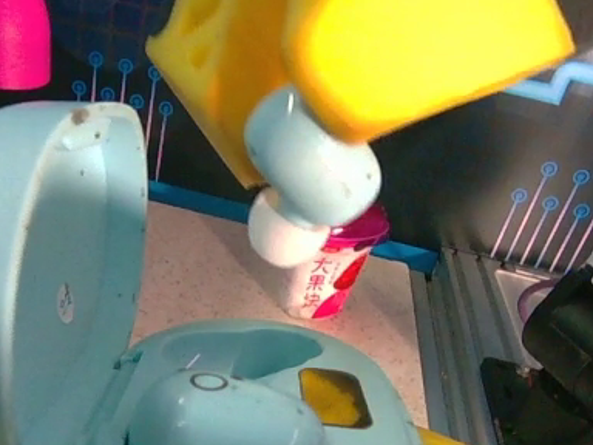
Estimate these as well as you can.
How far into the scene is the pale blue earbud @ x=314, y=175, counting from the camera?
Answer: About 78 mm.
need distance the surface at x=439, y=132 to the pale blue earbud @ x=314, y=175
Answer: About 641 mm.
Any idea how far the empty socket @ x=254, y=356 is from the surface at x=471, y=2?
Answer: About 54 mm.
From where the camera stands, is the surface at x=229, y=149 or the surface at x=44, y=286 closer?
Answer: The surface at x=44, y=286.
